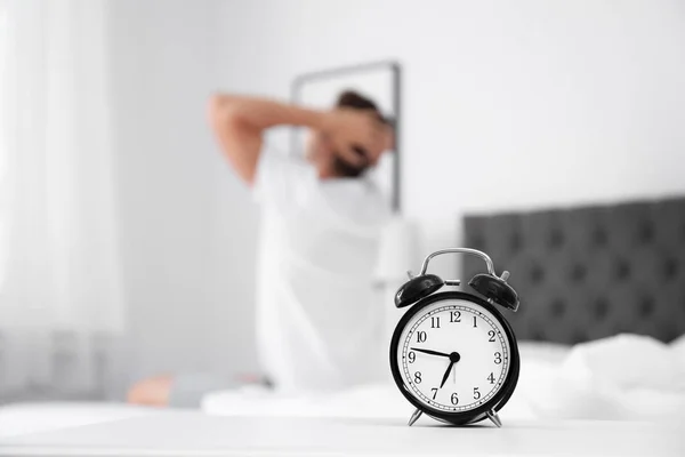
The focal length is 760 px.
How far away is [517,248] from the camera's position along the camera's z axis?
2.75 meters

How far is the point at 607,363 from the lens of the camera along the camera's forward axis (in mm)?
1309

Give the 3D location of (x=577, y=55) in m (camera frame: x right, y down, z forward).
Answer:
(0.84, -0.62, 2.70)

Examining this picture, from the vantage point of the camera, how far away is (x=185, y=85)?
3.72 m

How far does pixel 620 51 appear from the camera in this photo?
261cm

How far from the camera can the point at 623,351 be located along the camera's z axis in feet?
4.42

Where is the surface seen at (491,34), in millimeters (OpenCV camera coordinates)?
(573, -744, 2904)

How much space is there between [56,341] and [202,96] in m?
1.42

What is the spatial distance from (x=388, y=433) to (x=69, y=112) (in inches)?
106

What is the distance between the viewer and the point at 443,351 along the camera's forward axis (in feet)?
2.62

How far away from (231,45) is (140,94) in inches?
21.1

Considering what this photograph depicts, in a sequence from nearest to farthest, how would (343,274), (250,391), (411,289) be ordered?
1. (411,289)
2. (250,391)
3. (343,274)

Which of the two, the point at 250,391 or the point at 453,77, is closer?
the point at 250,391

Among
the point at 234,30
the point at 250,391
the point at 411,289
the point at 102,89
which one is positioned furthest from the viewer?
the point at 234,30

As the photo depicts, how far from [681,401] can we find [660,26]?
5.77 ft

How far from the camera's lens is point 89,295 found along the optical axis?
3.06 metres

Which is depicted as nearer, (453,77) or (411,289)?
(411,289)

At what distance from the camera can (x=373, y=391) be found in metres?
1.57

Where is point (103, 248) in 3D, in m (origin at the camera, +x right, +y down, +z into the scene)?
(-0.99, 0.08, 3.12)

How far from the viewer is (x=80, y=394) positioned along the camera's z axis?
304cm

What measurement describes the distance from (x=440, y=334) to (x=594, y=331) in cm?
189

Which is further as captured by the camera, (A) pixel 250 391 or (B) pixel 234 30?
(B) pixel 234 30

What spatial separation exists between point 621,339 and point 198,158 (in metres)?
2.71
